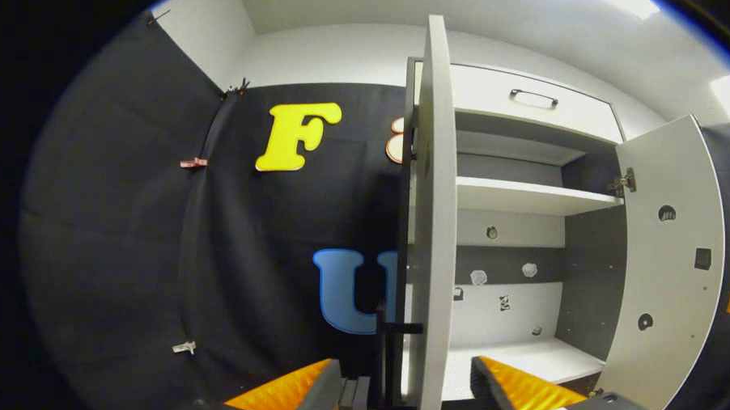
Let me know the depth of the spot at column 319, row 256.
=> 751 mm
Can you tell if the spot at column 524, row 192 is more than 800 mm away from the camera? Return a boolean.
=> False
Which one is farther, camera-wise: the spot at column 243, row 158 or the spot at column 575, row 99?
=> The spot at column 243, row 158
Range to the spot at column 399, row 119?
=> 883 mm
Looking at this photo, what's the depth of the spot at column 307, row 198?
=> 794 mm
